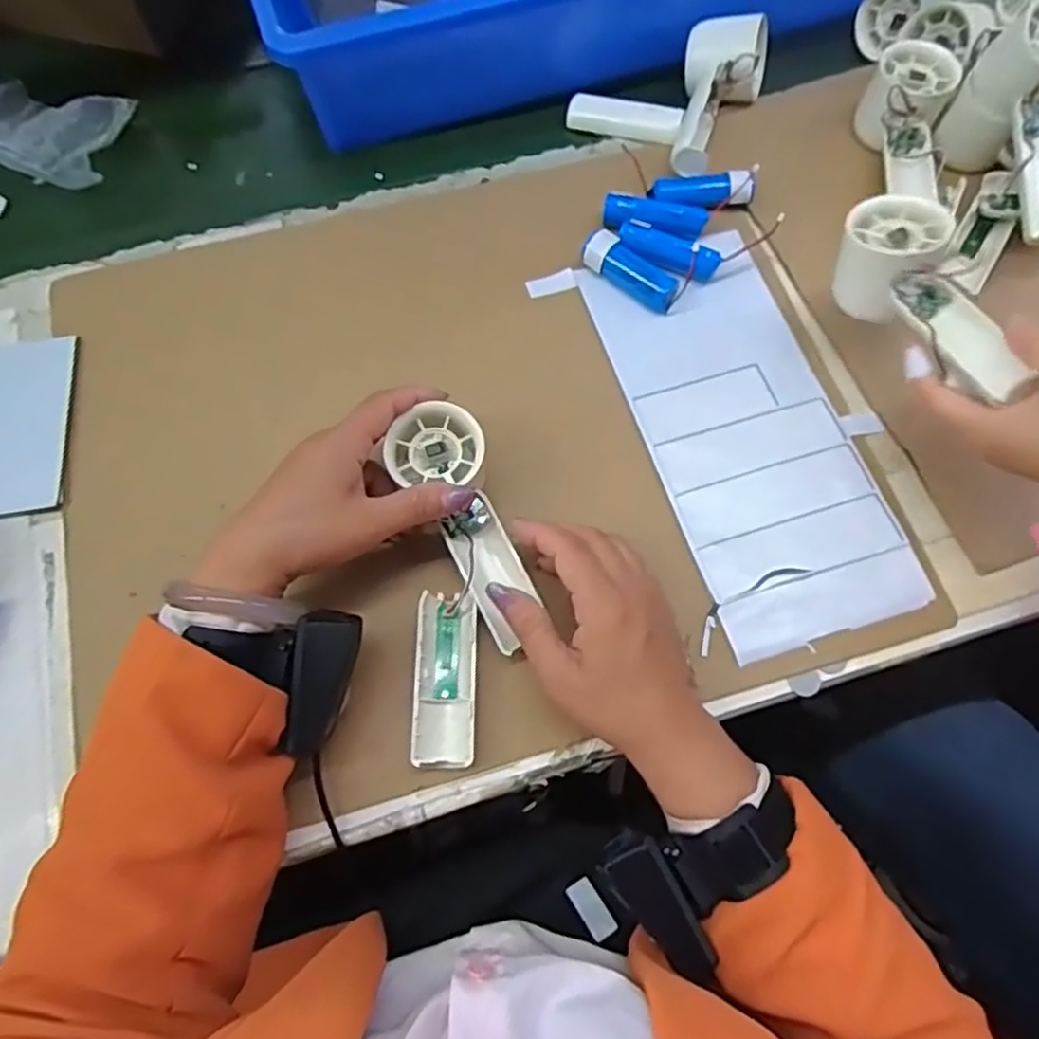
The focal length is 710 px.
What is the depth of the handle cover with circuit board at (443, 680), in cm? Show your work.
Endpoints: (442, 594), (437, 769)
Physical size ≈ 9.9 cm
Size in pixels = √((442 - 437)² + (769 - 594)²) = 175 px
Depth = focal length · physical size / size in pixels = 710 · 9.9 / 175 = 40.2 cm
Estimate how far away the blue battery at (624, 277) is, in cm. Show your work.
Endpoints: (585, 241), (675, 300)
Physical size ≈ 7.5 cm
Size in pixels = √((675 - 585)² + (300 - 241)²) = 108 px
Depth = focal length · physical size / size in pixels = 710 · 7.5 / 108 = 49.3 cm
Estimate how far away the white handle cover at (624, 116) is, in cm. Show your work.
Endpoints: (567, 110), (678, 128)
Physical size ≈ 9.1 cm
Size in pixels = √((678 - 567)² + (128 - 110)²) = 112 px
Depth = focal length · physical size / size in pixels = 710 · 9.1 / 112 = 57.7 cm
